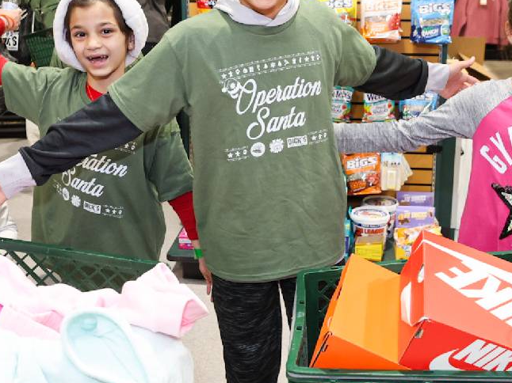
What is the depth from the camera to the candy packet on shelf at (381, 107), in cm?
320.9
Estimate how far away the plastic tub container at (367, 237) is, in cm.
322.3
